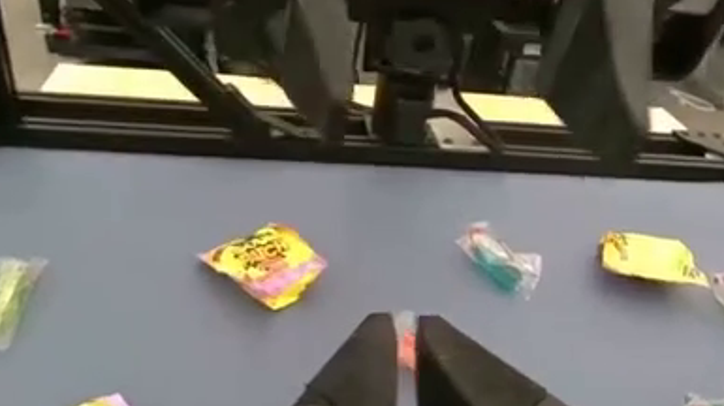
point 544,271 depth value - 47 cm
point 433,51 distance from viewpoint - 21 cm
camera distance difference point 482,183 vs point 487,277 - 11 cm
